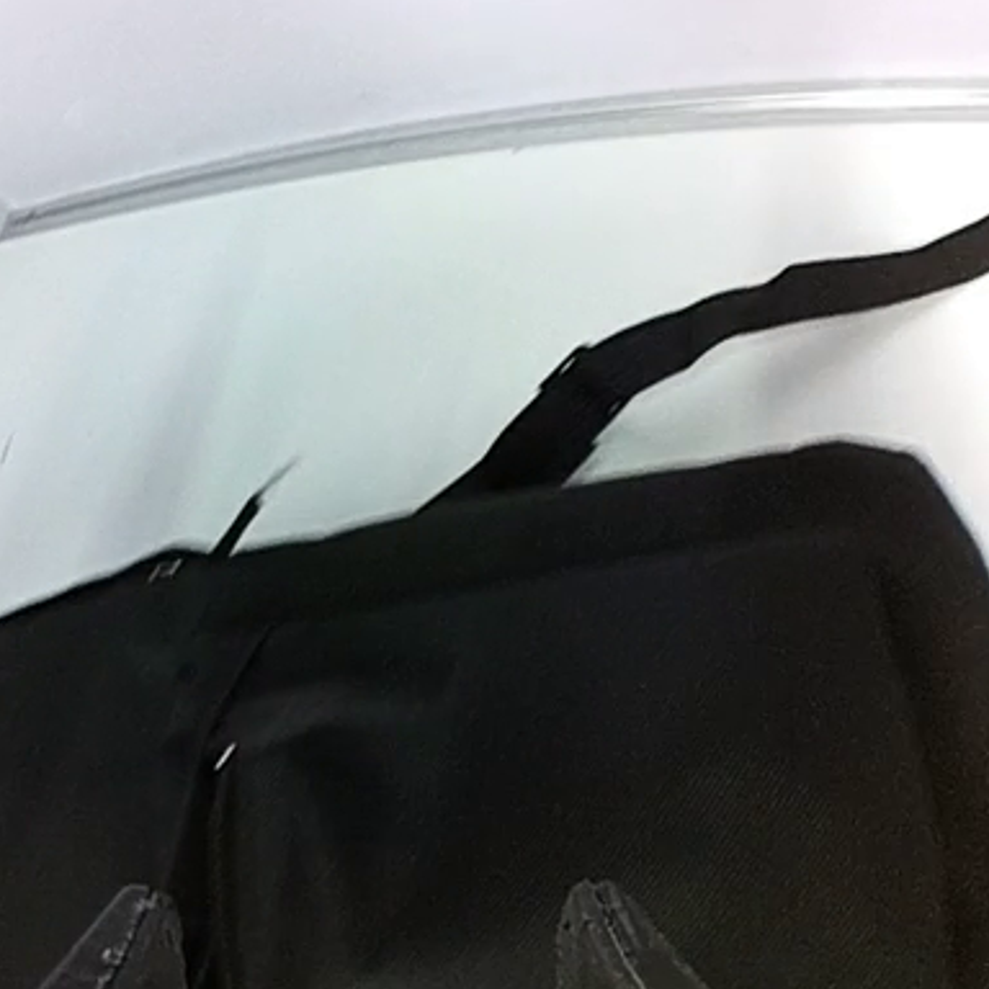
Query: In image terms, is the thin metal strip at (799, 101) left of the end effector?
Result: No
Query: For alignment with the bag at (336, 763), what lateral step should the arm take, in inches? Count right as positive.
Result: -0.5
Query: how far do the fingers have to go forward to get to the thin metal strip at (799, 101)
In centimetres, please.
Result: 37.1
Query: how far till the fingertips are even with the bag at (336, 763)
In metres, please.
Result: 0.091
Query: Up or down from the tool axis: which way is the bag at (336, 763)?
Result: down
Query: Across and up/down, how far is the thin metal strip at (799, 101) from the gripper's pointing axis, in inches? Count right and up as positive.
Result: [8.4, 3.3]
